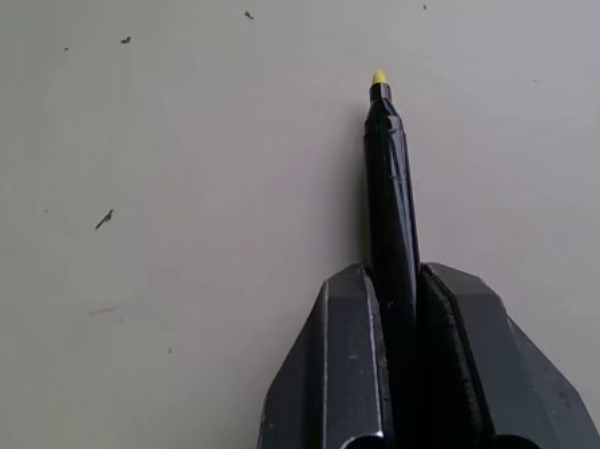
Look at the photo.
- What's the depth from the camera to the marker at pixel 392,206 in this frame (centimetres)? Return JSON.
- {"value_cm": 10.1}
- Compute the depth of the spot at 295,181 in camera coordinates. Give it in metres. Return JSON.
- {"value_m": 0.121}
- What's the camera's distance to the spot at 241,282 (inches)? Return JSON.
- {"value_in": 4.3}
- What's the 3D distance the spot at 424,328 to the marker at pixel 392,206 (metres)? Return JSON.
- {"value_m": 0.026}
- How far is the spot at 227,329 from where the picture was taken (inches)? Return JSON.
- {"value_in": 4.1}
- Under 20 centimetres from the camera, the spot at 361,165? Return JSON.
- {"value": true}
